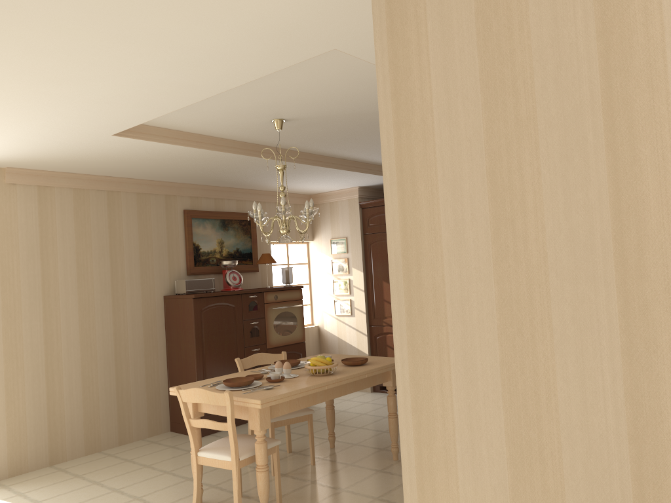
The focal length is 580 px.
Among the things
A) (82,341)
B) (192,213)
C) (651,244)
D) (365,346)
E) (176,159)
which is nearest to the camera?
(651,244)

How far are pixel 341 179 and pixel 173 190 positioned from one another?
5.89 feet

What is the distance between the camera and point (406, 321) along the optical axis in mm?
1831

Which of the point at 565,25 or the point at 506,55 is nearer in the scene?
the point at 565,25

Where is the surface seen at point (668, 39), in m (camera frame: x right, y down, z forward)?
(0.78, -0.49, 1.35)

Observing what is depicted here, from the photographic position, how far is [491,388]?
1650 millimetres

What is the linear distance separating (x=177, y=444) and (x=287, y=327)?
1.73 metres

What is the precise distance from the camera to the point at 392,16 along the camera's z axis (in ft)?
6.07

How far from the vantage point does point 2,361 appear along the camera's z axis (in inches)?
183

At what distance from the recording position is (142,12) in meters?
2.19

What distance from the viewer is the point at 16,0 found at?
80.3 inches

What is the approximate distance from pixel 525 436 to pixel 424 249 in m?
0.60

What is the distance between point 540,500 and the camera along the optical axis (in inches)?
61.6

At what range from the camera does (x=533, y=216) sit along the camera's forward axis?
157 centimetres

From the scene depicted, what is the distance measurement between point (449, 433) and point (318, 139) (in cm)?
350

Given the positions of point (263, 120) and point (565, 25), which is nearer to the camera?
point (565, 25)

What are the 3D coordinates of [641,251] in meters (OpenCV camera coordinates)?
(0.74, 0.00, 1.40)

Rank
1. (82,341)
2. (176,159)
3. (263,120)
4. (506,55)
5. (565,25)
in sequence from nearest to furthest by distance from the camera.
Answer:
(565,25) → (506,55) → (263,120) → (176,159) → (82,341)

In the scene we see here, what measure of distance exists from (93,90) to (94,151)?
1485mm

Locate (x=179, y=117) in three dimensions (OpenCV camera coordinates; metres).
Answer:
(-1.07, -0.92, 3.98)

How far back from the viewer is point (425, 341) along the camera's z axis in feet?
5.86

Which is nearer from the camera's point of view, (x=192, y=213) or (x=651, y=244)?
(x=651, y=244)

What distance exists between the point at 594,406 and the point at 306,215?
2.74 m
